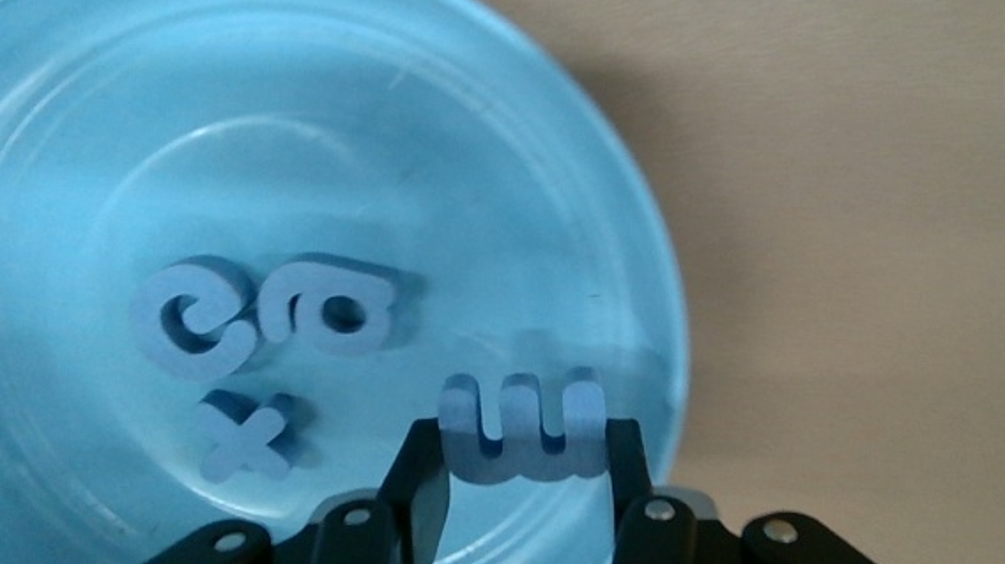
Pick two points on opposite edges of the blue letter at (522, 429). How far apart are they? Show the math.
Real size: about 2.2 cm
Edges: (519, 373), (525, 478)
Size in pixels = sqrt((525 - 519)^2 + (478 - 373)^2) = 105 px
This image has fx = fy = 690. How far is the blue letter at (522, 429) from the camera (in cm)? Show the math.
Depth = focal length * real size / size in pixels = 690 * 2.2 / 105 = 14.5 cm
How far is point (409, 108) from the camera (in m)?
0.166
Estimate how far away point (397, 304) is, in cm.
17.9
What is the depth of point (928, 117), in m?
0.174
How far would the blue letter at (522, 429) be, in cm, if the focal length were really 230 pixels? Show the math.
Depth = focal length * real size / size in pixels = 230 * 2.2 / 105 = 4.8 cm
